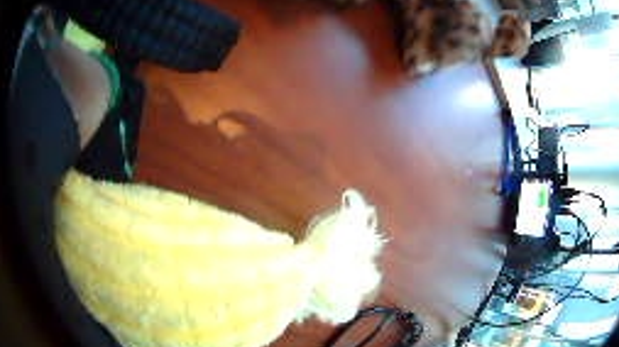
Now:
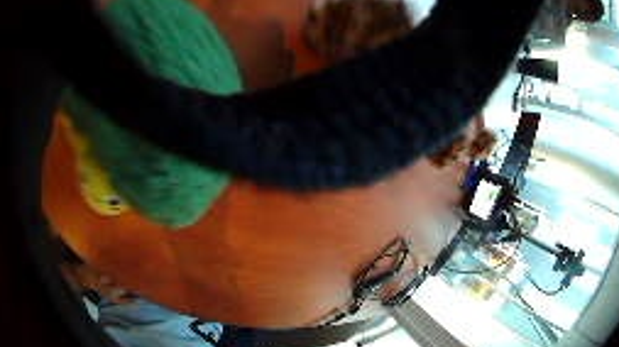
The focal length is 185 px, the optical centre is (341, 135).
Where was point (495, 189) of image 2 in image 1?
[544, 187]
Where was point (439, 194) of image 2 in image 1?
[468, 191]
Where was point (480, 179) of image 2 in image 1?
[521, 182]
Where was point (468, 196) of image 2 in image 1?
[510, 212]
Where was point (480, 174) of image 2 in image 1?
[515, 177]
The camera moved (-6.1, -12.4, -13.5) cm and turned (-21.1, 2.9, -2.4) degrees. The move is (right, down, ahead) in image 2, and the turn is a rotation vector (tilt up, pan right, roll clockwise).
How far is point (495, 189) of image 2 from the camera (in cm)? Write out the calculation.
In image 1: (544, 187)
Lens distortion: too large to triangulate
Depth by eye: about 40.2 cm
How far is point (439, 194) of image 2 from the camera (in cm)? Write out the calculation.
In image 1: (468, 191)
Lens distortion: too large to triangulate
Depth by eye: about 34.9 cm
